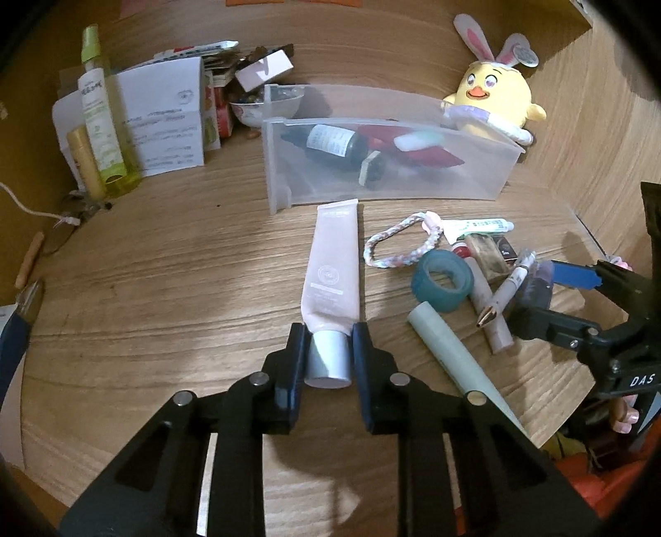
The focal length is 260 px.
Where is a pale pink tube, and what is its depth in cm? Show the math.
Position in the image: (331, 288)
Endpoints: (302, 293), (359, 293)
Size in the image = 359 − 302 = 57 px
Actual size ≈ 3.0 cm
Depth = focal length × actual size ÷ size in the image = 260 × 3.0 ÷ 57 = 13.7 cm
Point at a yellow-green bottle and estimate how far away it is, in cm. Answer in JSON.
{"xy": [120, 176], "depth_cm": 19.9}
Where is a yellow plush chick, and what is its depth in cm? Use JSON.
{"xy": [499, 90], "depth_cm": 26.3}
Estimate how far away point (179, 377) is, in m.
0.11
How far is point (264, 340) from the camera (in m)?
0.13
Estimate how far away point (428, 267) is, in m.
0.15
